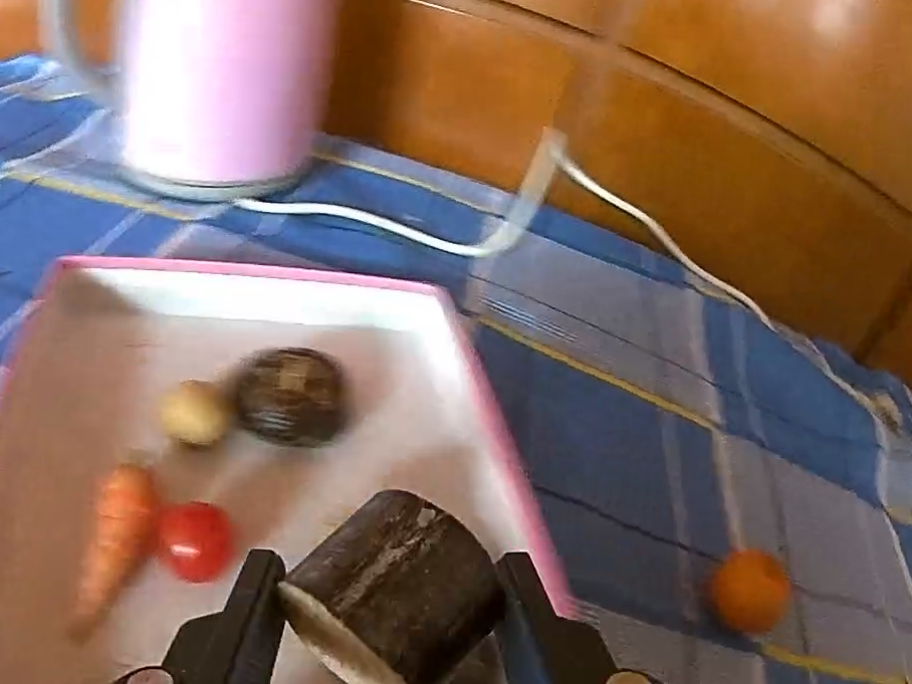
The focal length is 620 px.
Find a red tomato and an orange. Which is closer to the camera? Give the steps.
Red tomato: pixel (192, 535), depth ≈ 18.2 cm
Orange: pixel (750, 590), depth ≈ 22.1 cm
Compare the depths: 18.2 < 22.1
Closer: red tomato
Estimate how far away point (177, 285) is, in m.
0.274
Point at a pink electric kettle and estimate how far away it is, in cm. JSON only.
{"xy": [215, 86], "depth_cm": 33.0}
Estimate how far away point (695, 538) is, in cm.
27.4
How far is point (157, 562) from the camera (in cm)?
19.2
